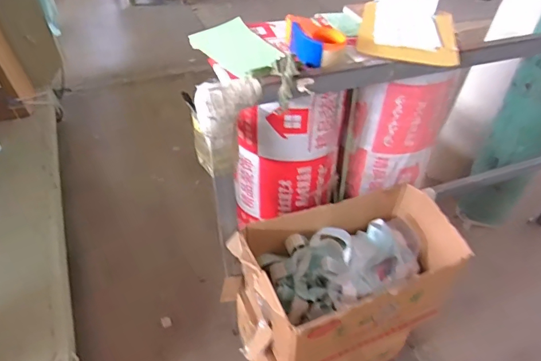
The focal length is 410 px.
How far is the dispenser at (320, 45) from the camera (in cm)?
90.5
